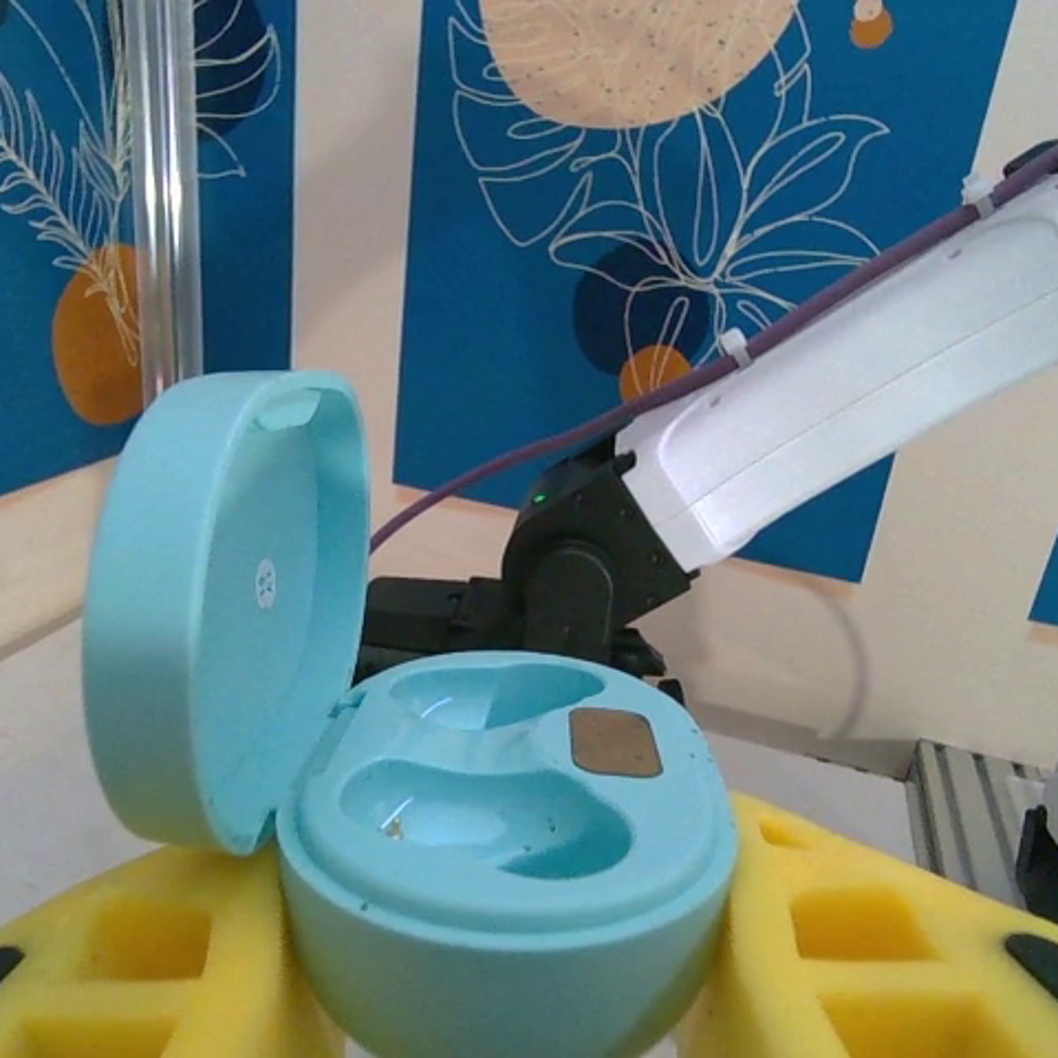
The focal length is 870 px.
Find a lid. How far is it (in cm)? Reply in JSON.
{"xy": [175, 666], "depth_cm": 6.3}
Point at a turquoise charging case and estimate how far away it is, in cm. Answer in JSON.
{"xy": [503, 827], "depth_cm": 7.8}
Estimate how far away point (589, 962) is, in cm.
6.1
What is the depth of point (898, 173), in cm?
60.8
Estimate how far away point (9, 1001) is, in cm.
5.9
